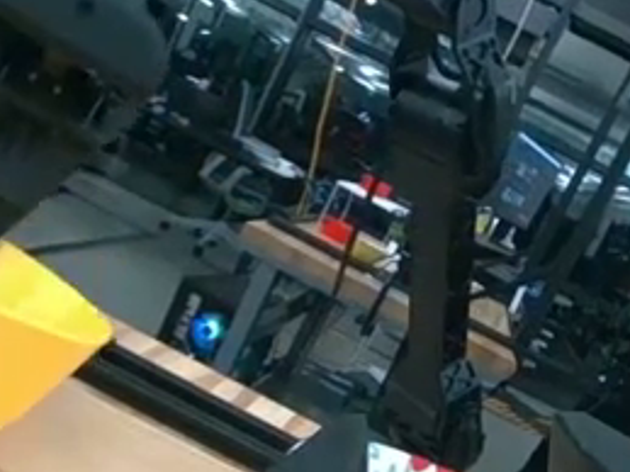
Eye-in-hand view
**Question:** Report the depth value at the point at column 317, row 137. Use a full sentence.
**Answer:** The point at column 317, row 137 sits 4.27 meters from the camera.

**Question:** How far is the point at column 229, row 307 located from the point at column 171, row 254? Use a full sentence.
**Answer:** The 3D distance between the point at column 229, row 307 and the point at column 171, row 254 comes to 2.00 meters.

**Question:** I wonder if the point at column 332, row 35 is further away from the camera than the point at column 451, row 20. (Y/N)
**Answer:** Y

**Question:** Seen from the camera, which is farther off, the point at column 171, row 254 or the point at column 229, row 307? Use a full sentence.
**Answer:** Depth comparison of the point at column 171, row 254 and the point at column 229, row 307: the farther is the point at column 171, row 254.

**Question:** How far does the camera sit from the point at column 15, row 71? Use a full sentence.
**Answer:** The distance from the camera to the point at column 15, row 71 comes out to 0.30 meters.

